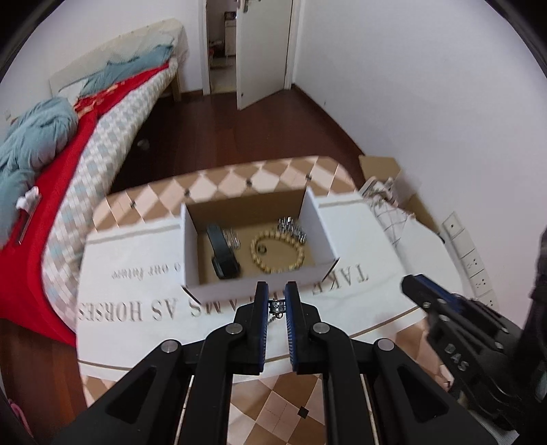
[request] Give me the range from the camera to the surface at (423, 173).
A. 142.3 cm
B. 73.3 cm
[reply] B
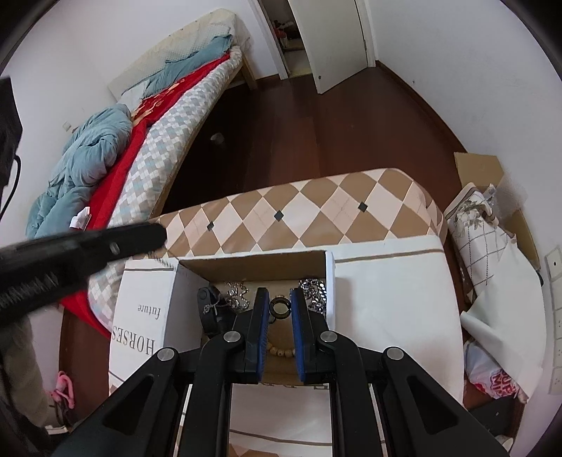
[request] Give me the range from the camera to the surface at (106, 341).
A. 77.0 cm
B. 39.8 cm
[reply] A
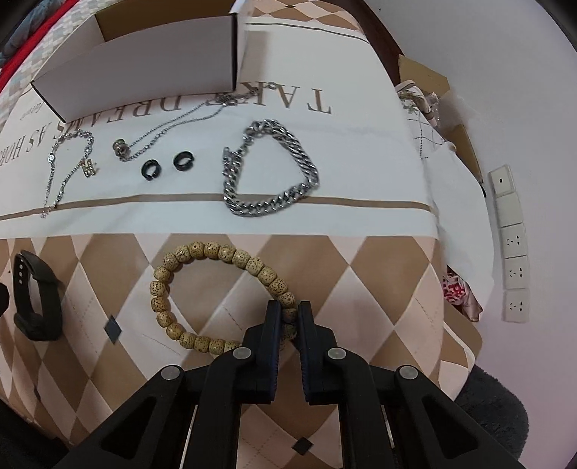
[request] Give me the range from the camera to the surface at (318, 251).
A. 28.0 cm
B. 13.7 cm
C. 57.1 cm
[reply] B
